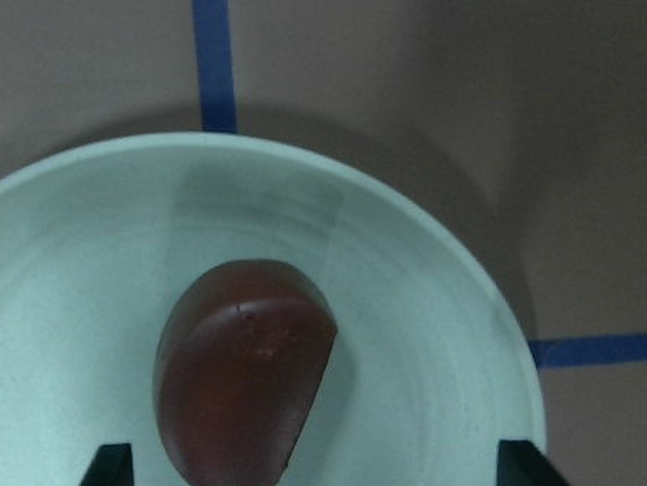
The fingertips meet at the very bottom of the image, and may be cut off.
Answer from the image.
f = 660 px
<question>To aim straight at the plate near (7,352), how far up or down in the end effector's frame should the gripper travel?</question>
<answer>Up 14 mm</answer>
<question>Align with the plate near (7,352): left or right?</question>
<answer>Left</answer>
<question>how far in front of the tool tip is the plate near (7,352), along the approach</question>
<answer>~45 mm</answer>
